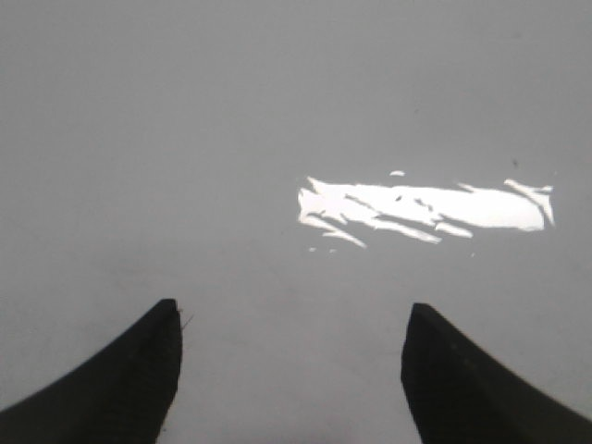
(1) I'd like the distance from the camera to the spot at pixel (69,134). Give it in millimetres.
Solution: 219 millimetres
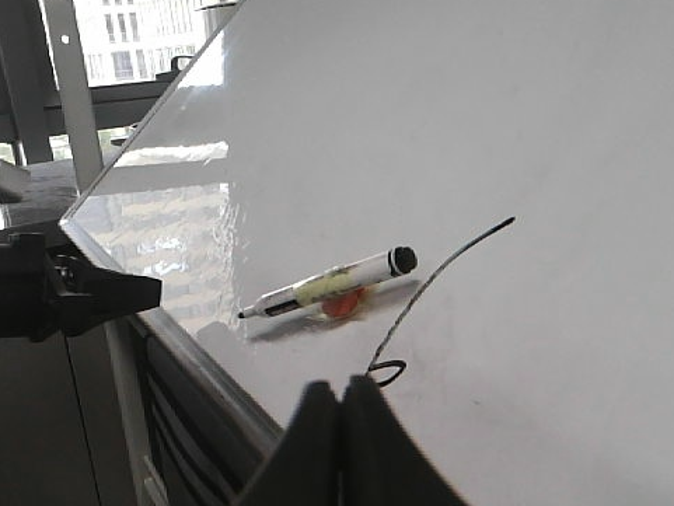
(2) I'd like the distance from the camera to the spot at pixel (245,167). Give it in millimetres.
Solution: 625 millimetres
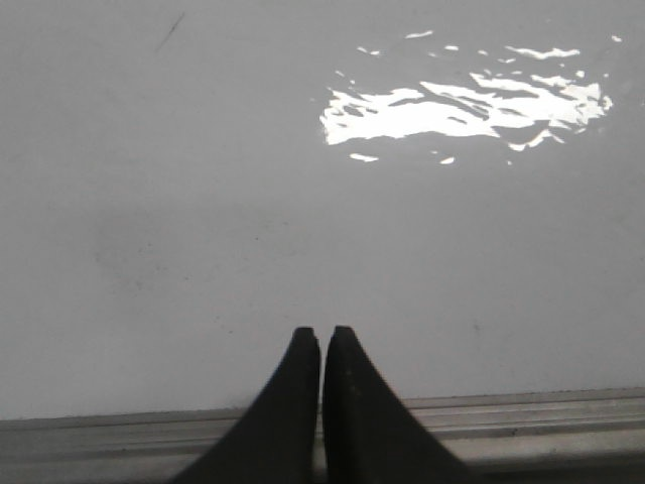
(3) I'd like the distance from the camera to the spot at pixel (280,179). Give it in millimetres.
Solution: 169 millimetres
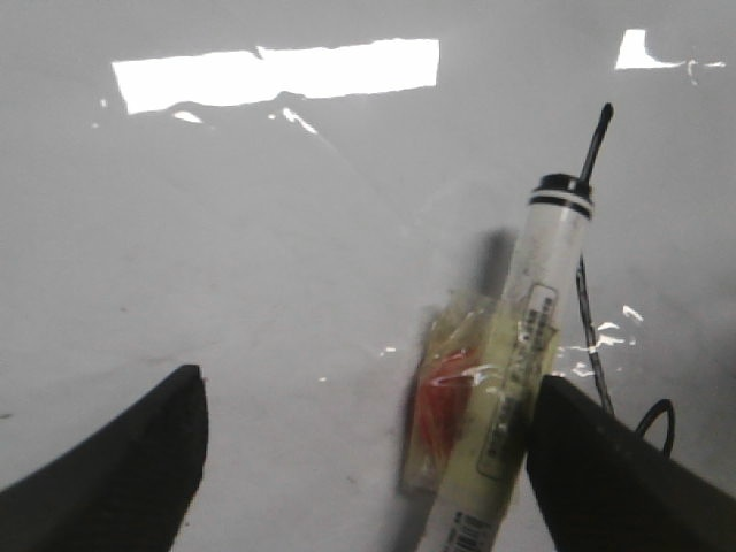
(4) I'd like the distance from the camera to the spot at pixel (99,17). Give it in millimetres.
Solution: 130 millimetres
